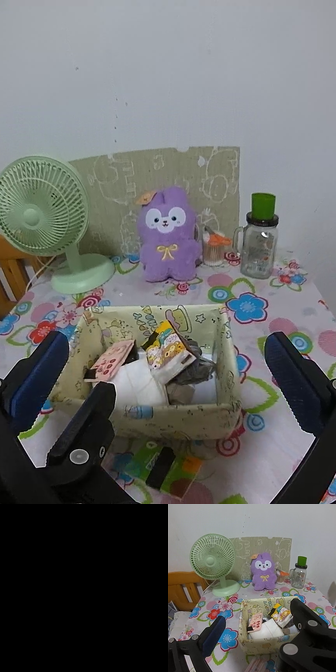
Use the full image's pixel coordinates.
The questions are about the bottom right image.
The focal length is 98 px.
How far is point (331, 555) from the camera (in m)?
0.623
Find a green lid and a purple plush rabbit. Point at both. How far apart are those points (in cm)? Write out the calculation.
Green lid: at (302, 561), depth ≈ 49.1 cm
Purple plush rabbit: at (263, 572), depth ≈ 51.8 cm
Offset across the image ≈ 22.0 cm
Depth offset = 51.8 − 49.1 = 2.7 cm
Distance = √(offset across the image² + depth offset²) = √(22.0² + 2.7²) = 22.2 cm
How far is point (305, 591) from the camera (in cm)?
53.7
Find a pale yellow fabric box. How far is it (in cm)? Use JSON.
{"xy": [252, 643], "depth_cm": 18.5}
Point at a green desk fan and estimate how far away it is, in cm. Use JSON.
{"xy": [213, 563], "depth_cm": 35.1}
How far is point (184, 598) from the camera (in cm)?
63.9
